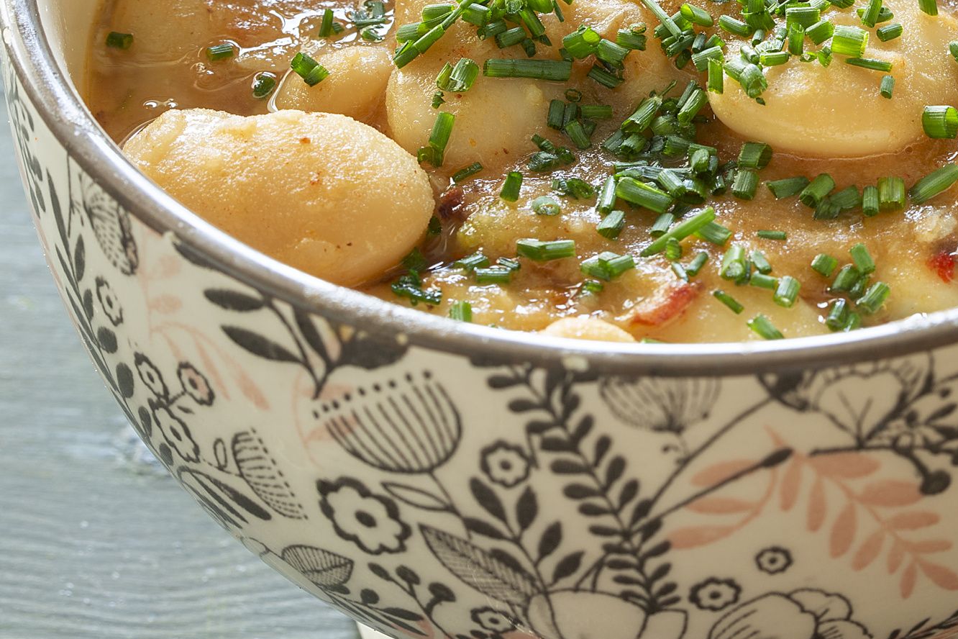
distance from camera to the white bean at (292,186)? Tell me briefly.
323 mm from the camera.
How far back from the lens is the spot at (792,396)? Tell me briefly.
Maybe 285 mm.
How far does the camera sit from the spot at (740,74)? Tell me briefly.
Roughly 339 mm.
